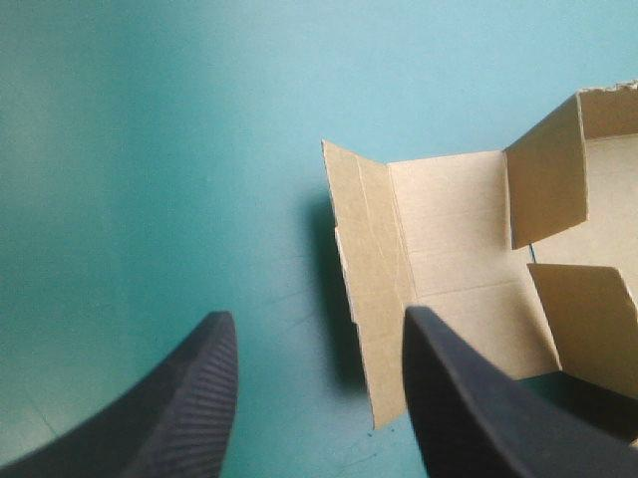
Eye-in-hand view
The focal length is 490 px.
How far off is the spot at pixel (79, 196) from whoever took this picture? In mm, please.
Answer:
About 365 millimetres.
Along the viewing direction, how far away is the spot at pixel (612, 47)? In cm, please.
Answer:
It's about 43.7 centimetres away.
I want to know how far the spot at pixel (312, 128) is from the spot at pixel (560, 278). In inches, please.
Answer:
approx 8.2 inches
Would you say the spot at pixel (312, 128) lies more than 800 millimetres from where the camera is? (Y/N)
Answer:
N.
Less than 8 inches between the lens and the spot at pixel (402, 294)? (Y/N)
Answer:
N.
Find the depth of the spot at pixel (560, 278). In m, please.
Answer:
Roughly 0.322 metres from the viewpoint.
